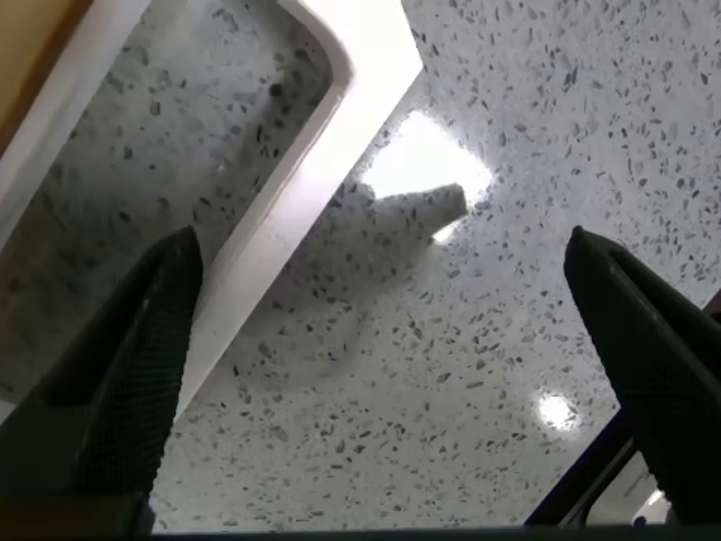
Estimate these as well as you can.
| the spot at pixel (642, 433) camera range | 0.09 m. |
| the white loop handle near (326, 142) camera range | 0.10 m. |
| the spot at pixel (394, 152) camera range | 0.14 m. |
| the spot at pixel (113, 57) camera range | 0.11 m. |
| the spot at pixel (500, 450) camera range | 0.19 m. |
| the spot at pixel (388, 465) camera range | 0.18 m. |
